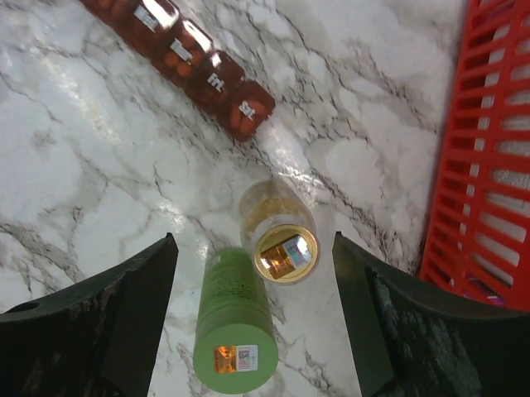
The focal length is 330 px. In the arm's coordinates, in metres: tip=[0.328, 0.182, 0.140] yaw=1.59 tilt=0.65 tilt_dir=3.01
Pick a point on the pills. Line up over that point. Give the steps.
Pills: pixel (263, 205)
Spot straight below the gripper: (242, 191)
Error right in the picture ~ 0.011 m
Error up in the picture ~ 0.002 m
Picture right, in the arm's axes = (cos(yaw), sin(yaw)) = (cos(1.59), sin(1.59)) = (-0.019, 1.000)
Picture up, in the arm's axes = (-sin(yaw), cos(yaw)) = (-1.000, -0.019)
Move = error right * picture right + error up * picture up = 0.011 * (-0.019, 1.000) + 0.002 * (-1.000, -0.019) = (-0.002, 0.011) m
Goal = tip + move = (0.328, 0.182) + (-0.002, 0.011) = (0.326, 0.193) m
Distance to move = sqrt((-0.002)**2 + 0.011**2) = 0.011 m
Lined up before the move (within 0.02 m)? 0.011 < 0.02, so yes
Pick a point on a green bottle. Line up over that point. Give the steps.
Green bottle: pixel (234, 331)
Spot straight below the gripper: (242, 191)
Error right in the picture ~ -0.010 m
Error up in the picture ~ -0.058 m
Picture right, in the arm's axes = (cos(yaw), sin(yaw)) = (cos(1.59), sin(1.59)) = (-0.019, 1.000)
Picture up, in the arm's axes = (-sin(yaw), cos(yaw)) = (-1.000, -0.019)
Move = error right * picture right + error up * picture up = -0.010 * (-0.019, 1.000) + (-0.058) * (-1.000, -0.019) = (0.058, -0.009) m
Goal = tip + move = (0.328, 0.182) + (0.058, -0.009) = (0.386, 0.173) m
Distance to move = sqrt(0.058**2 + (-0.009)**2) = 0.059 m
Lined up before the move (within 0.02 m)? 0.059 >= 0.02, so no
